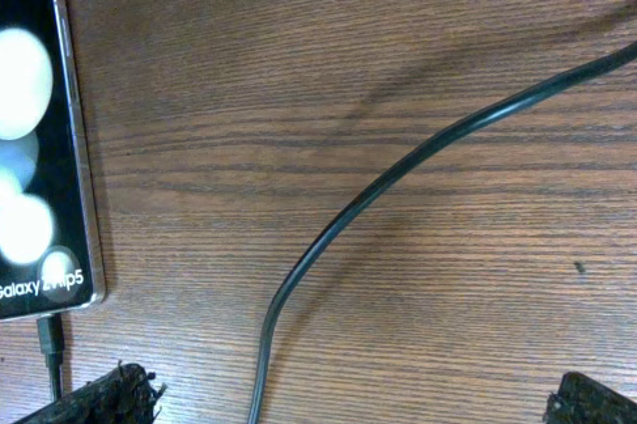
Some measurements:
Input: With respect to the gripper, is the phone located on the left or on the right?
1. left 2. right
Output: 1
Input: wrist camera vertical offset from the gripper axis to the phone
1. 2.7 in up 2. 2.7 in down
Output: 1
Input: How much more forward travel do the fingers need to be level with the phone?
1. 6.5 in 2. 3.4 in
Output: 1
